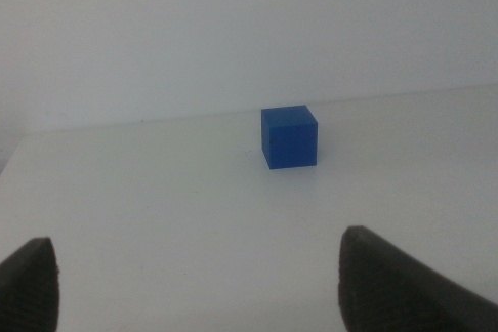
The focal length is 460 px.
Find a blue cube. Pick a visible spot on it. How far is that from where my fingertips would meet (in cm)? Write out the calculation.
Where the fingertips would meet: at (206, 261), depth ≈ 11.9 cm
Blue cube: at (288, 122), depth ≈ 48.2 cm
Forward = object depth - fingertip depth = 48.2 - 11.9 = 36.3 cm
Right of the fingertips ≈ 9.6 cm
Down from the fingertips ≈ -5.7 cm
Straight-line distance = √(forward² + right² + down²) = √(36.3² + 9.6² + (-5.7)²) = 38.0 cm
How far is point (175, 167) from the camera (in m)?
0.523
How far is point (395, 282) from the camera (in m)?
0.089
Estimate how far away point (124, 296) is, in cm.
35.0
